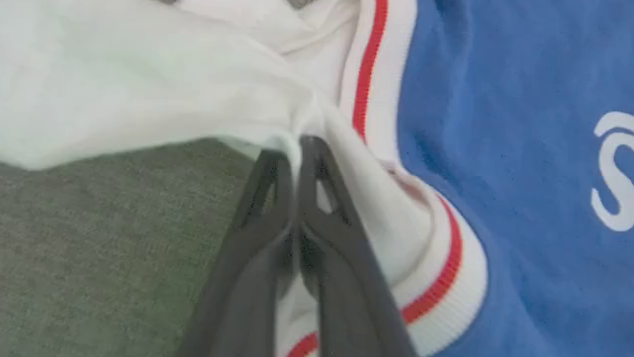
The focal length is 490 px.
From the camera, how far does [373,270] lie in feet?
0.24

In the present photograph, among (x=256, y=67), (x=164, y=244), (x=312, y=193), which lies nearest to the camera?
(x=312, y=193)

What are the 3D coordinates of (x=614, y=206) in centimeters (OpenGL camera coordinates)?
(10.2, -0.9, -17.5)

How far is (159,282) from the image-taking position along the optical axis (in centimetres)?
12.9

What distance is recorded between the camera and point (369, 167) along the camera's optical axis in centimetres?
10.4

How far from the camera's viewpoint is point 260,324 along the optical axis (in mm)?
69

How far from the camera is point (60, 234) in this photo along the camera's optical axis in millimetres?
122

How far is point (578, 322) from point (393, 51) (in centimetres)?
9.9

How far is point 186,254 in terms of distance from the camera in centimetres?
13.2

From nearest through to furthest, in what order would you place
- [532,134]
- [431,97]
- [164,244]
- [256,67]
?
[256,67]
[164,244]
[431,97]
[532,134]

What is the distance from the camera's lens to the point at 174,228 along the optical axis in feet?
0.43

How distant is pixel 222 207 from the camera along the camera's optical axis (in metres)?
0.14

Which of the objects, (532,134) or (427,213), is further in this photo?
(532,134)

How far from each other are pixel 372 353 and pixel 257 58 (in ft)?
0.23

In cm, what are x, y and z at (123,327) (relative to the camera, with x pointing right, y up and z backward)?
(-5.0, -3.8, -12.5)

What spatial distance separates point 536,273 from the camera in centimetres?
15.3

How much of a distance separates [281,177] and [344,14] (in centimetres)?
7.7

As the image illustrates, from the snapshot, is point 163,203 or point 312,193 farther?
point 163,203

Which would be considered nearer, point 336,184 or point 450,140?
point 336,184

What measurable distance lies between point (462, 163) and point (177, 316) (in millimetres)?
94

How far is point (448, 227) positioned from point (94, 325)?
9.0cm

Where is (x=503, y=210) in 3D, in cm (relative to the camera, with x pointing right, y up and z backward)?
(5.8, -0.9, -15.7)

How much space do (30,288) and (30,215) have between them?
1.8 cm
